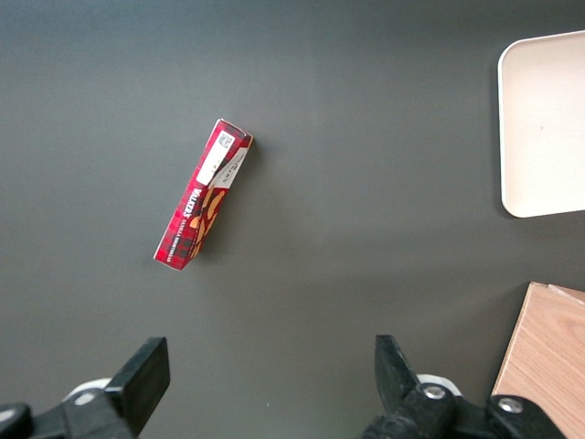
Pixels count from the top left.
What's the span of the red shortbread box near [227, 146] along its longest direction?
21.2 cm
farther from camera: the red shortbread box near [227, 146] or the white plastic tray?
the white plastic tray
